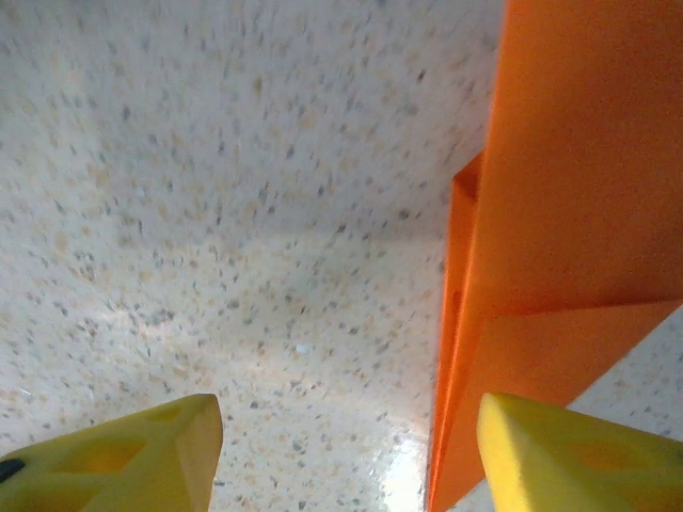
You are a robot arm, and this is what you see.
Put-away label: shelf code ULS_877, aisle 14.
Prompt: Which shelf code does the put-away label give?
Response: The shelf code is ULS_877.

Prompt: How far is point (x=393, y=378) from me, looking through this camera? Reply in plain English.
Response: That's 0.159 m.

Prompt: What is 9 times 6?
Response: 54

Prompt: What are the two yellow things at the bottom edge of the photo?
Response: Gripper fingers

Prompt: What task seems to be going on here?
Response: The robot seems to be folding or picking up a creased orange sheet.

Prompt: Could you estimate how far the spot located at (x=566, y=213) is from the camera? Reply in plain English.
Response: About 0.137 m.

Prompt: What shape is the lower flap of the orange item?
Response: Roughly triangular

